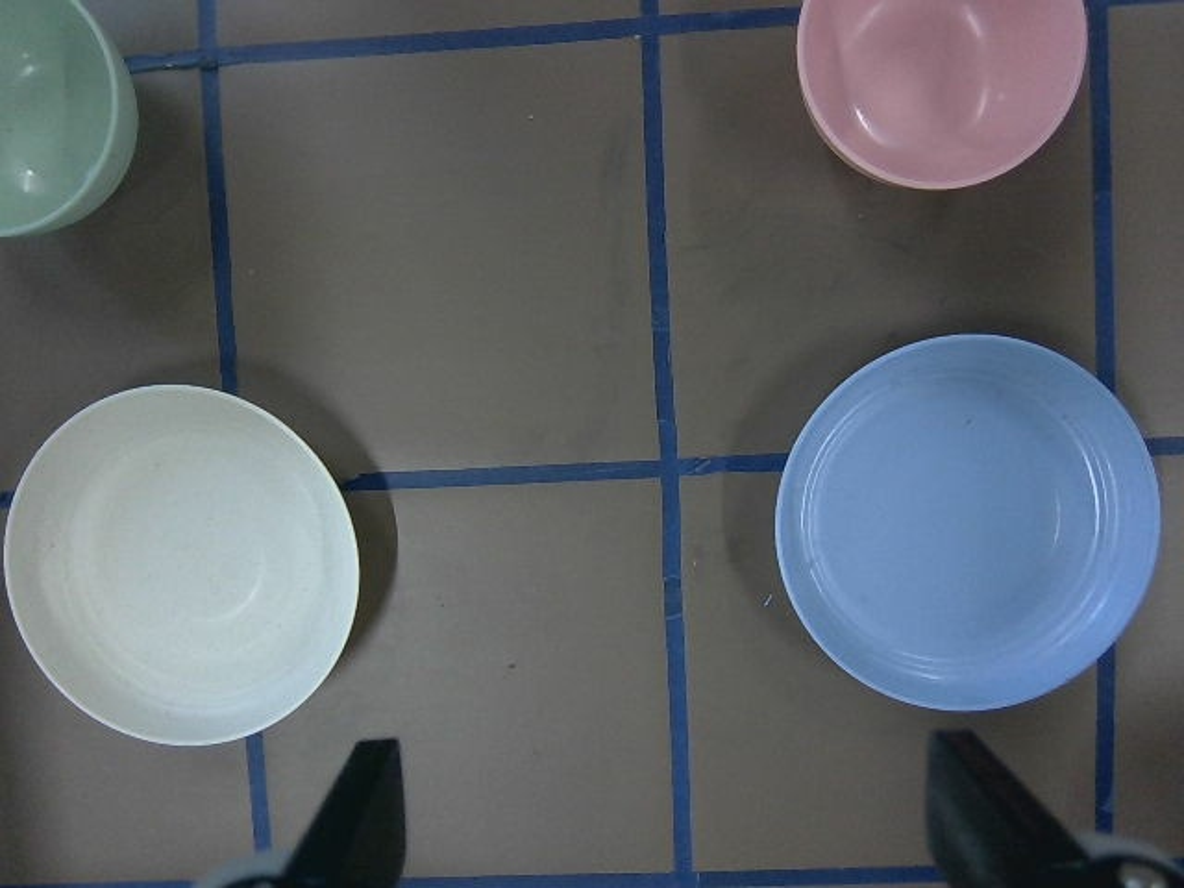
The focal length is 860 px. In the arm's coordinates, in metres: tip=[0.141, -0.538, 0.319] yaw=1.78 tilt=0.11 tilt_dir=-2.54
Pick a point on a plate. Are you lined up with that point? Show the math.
Plate: pixel (968, 498)
Where the gripper would land: (644, 542)
Error right in the picture ≈ 0.178 m
Error up in the picture ≈ 0.023 m
Picture right, in the arm's axes = (cos(yaw), sin(yaw)) = (cos(1.78), sin(1.78)) = (-0.208, 0.978)
Picture up, in the arm's axes = (-sin(yaw), cos(yaw)) = (-0.978, -0.208)
Move = error right * picture right + error up * picture up = 0.178 * (-0.208, 0.978) + 0.023 * (-0.978, -0.208) = (-0.060, 0.169) m
Goal = tip + move = (0.141, -0.538) + (-0.060, 0.169) = (0.081, -0.369) m
Distance to move = sqrt((-0.060)^2 + 0.169^2) = 0.179 m
Lined up (within 0.02 m)? 0.179 >= 0.02, so no
